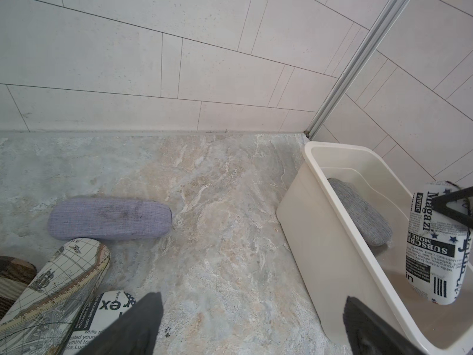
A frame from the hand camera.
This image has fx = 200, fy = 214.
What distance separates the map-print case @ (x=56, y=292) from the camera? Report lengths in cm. 22.5
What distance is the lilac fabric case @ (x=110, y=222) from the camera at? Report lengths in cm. 29.0
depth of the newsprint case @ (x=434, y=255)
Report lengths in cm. 27.6
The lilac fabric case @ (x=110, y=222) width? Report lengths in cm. 6.3
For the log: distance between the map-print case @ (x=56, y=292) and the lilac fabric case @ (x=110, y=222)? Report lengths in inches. 3.6
